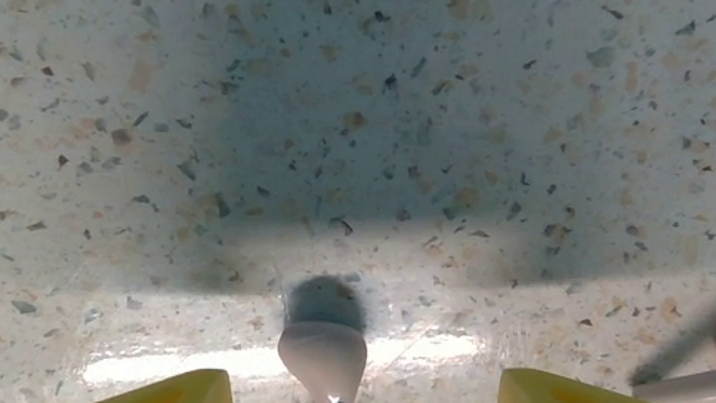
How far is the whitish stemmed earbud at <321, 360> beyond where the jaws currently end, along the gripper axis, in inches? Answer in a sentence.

Projected onto the approach axis, the distance from the fingertips to the whitish stemmed earbud at <321, 360> comes to 0.3 in.

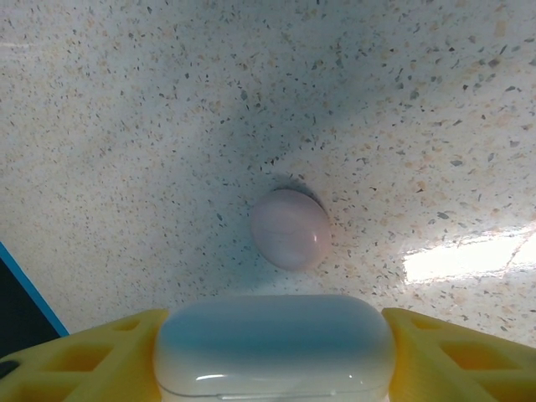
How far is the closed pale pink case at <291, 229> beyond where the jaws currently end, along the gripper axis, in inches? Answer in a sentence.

Projected onto the approach axis, the distance from the fingertips to the closed pale pink case at <291, 229> comes to 3.3 in.

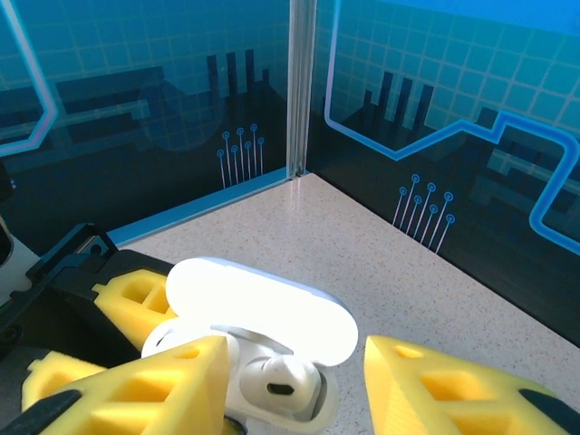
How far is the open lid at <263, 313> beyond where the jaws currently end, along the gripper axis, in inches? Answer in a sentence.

Projected onto the approach axis, the distance from the fingertips to the open lid at <263, 313> comes to 0.6 in.

